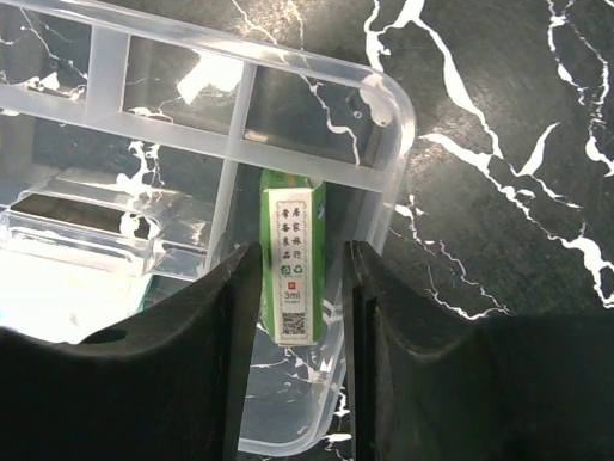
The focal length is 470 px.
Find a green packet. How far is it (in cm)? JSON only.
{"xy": [293, 204], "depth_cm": 15.1}
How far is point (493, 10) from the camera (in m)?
0.164
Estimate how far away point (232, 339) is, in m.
0.091
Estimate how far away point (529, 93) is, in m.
0.173
